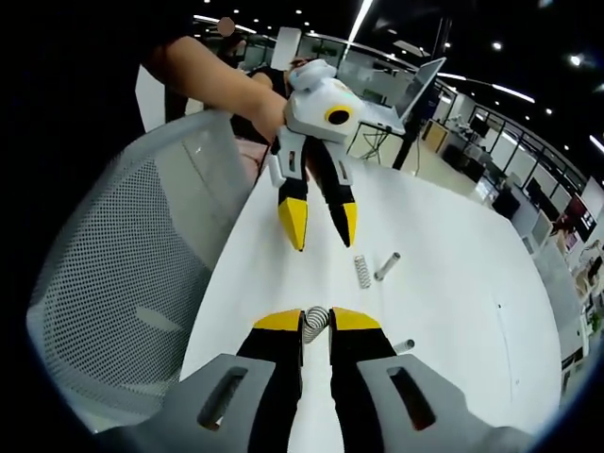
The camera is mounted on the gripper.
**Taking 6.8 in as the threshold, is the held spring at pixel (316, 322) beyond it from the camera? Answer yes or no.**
no

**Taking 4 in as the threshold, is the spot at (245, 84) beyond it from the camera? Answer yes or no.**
yes

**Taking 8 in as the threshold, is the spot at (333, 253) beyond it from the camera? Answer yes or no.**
yes

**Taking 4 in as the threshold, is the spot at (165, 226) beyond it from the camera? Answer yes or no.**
yes

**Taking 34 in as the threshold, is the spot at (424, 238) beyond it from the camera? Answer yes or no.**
no

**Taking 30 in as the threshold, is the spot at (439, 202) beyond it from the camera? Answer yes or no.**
no

